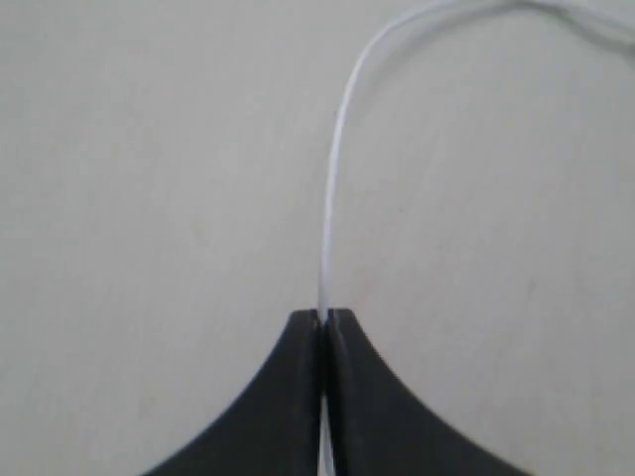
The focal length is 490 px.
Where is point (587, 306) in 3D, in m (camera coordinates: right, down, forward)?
(0.095, 0.032, 0.172)

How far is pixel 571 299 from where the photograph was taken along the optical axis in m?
0.172

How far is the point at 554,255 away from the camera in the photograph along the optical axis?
0.172m

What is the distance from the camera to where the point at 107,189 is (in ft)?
0.583

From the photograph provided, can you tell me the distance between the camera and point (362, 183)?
0.174m

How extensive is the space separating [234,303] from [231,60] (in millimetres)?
87

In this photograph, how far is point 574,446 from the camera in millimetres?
173

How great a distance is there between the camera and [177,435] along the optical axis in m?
0.178

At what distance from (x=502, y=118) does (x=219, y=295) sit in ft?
0.387

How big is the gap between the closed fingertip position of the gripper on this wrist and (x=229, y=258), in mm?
68

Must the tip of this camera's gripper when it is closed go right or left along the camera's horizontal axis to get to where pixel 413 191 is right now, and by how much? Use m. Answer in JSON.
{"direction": "right", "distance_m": 0.033}

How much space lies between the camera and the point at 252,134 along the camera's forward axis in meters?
0.175

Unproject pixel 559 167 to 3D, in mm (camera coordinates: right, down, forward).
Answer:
(84, -17, 171)

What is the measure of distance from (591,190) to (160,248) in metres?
0.153

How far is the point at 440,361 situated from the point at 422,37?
114 mm

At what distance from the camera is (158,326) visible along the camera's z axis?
17.8 centimetres

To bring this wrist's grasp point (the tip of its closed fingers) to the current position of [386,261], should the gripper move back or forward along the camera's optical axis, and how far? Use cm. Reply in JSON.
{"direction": "forward", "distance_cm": 5.4}

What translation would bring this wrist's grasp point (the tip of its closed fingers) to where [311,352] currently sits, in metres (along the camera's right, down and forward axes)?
(-0.003, -0.006, -0.026)

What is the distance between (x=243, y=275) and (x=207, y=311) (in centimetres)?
1.9

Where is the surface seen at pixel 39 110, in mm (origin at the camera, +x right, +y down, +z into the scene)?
(-100, -38, 178)

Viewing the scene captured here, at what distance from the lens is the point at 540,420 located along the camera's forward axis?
0.568 ft

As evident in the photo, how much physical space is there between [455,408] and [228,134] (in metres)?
0.126
